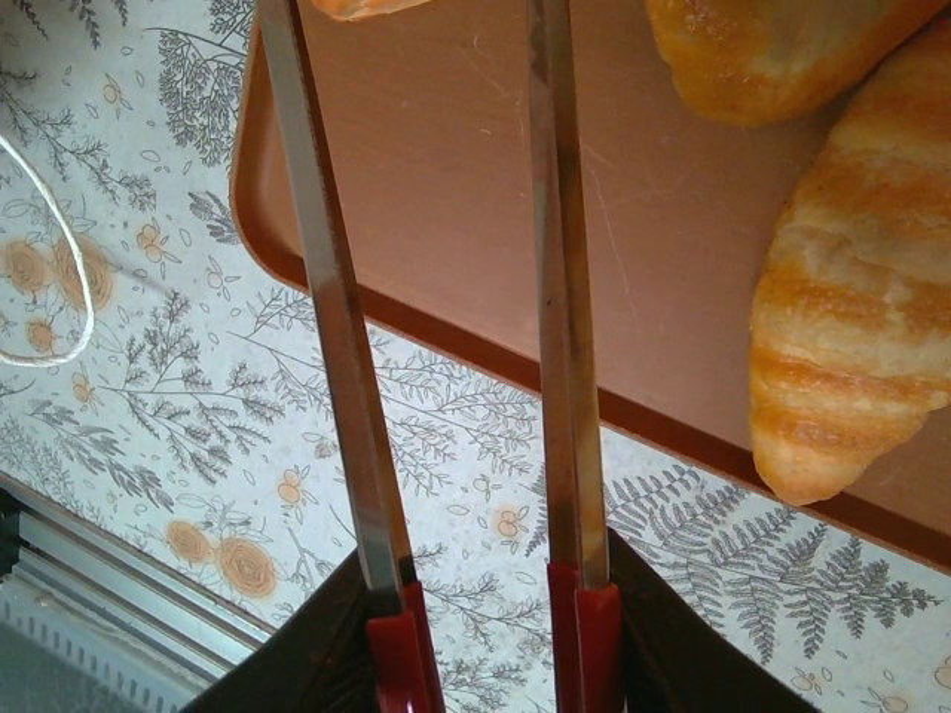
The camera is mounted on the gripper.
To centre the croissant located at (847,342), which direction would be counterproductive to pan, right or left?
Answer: Left.
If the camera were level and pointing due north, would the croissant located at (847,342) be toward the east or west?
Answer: East.
